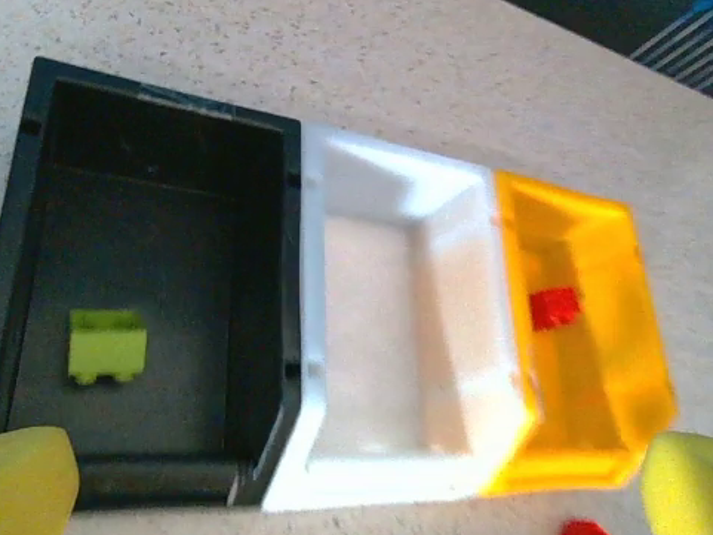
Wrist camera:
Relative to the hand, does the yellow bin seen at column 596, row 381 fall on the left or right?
right
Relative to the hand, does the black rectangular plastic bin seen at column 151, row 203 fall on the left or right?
left
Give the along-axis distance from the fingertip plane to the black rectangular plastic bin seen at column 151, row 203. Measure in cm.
22
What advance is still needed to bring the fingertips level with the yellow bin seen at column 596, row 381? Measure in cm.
24
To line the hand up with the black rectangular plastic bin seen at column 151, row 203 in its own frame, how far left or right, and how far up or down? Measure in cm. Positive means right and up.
-11, -5
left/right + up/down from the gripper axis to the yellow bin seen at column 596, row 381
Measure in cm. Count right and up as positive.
16, -18
